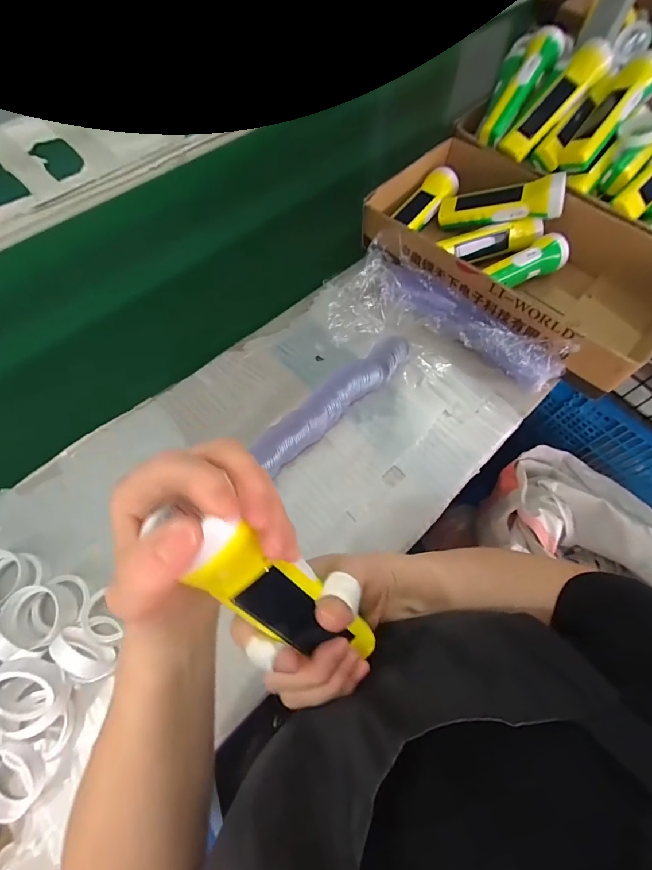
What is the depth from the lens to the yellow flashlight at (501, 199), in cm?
55.8
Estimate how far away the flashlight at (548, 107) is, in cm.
55.4
